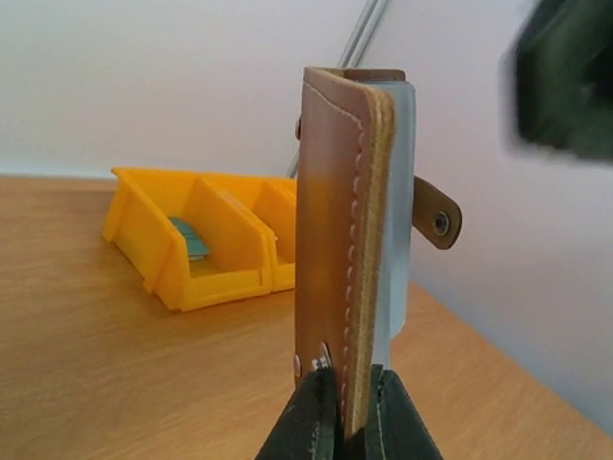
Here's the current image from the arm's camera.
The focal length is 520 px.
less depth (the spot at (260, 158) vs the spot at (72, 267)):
The spot at (72, 267)
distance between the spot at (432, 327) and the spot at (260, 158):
43.7 centimeters
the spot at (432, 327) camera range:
73.5 centimeters
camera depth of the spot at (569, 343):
73.6 centimeters
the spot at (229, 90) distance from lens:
81.0 centimeters
